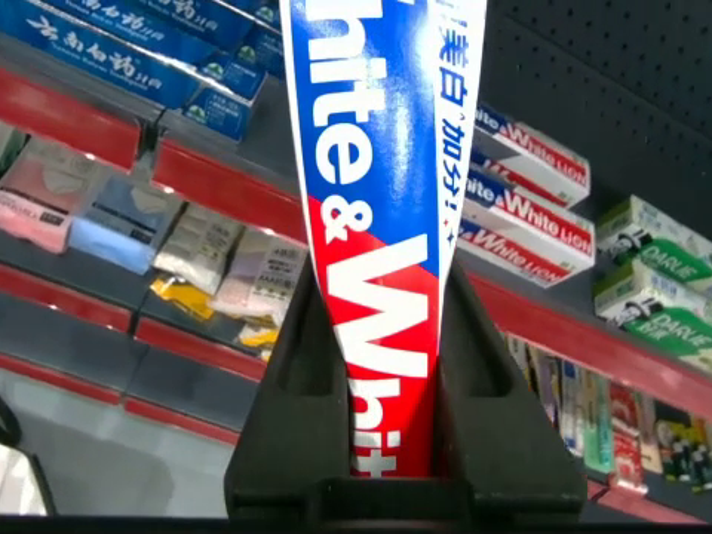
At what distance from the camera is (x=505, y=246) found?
0.408 meters

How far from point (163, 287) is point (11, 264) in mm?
201

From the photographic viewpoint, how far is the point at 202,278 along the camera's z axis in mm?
715

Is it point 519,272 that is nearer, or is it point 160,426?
point 519,272

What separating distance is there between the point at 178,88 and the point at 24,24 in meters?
0.107

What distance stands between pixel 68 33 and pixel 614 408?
3.428ft

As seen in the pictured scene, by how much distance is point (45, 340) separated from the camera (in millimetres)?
960

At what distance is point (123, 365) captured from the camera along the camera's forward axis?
39.45 inches

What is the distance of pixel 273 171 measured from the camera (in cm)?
37.8

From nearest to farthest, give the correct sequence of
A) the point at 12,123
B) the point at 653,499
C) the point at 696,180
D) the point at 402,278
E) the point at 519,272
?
the point at 402,278 < the point at 12,123 < the point at 519,272 < the point at 696,180 < the point at 653,499

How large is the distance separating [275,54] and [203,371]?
819mm

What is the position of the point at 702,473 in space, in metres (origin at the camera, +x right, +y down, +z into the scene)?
(0.692, 0.415, 1.023)

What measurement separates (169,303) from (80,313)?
0.414 feet

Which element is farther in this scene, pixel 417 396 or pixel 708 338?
pixel 708 338

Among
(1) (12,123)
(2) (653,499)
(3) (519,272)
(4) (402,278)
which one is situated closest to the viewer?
(4) (402,278)

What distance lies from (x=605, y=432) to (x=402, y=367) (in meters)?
1.008

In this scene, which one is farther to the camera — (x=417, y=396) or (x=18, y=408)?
(x=18, y=408)

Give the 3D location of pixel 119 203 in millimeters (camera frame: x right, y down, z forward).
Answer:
(-343, -91, 700)

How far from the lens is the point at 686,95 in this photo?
559mm

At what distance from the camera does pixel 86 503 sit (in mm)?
966

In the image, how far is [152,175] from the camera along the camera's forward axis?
0.370m

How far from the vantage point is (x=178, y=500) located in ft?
3.357

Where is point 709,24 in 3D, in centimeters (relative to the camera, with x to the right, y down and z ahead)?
(34.7, -23.9, 50.3)
